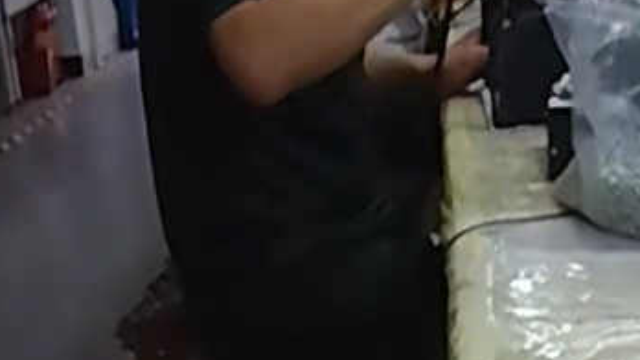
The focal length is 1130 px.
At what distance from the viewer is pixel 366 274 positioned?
147.5 centimetres

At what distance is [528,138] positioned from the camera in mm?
1258

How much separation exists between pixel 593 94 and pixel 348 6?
0.265 meters

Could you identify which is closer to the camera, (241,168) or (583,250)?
(583,250)

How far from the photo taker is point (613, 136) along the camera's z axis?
3.100 feet

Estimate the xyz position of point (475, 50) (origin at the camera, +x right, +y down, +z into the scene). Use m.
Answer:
(0.203, -0.169, 1.491)

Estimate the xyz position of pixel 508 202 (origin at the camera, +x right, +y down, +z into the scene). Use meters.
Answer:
(0.174, 0.021, 1.050)

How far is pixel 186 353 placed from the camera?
1513 millimetres

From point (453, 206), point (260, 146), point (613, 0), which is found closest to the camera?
point (613, 0)

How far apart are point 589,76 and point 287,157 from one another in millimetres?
581

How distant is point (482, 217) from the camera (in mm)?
1016

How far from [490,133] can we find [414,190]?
209 millimetres

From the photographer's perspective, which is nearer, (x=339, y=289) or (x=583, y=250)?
(x=583, y=250)

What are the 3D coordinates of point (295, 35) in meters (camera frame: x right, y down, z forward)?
(-0.024, -0.139, 1.088)

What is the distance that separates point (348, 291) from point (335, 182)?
0.143m

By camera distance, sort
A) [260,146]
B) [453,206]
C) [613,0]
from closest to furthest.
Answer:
1. [613,0]
2. [453,206]
3. [260,146]

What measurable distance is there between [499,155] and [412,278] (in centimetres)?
32.3

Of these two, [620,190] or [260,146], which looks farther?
[260,146]

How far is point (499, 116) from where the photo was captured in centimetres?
127.0

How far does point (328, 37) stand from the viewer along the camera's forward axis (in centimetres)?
109.8

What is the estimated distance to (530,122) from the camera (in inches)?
50.62

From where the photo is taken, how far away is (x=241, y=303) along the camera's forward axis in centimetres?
146.8

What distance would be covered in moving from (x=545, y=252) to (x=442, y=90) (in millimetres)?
541
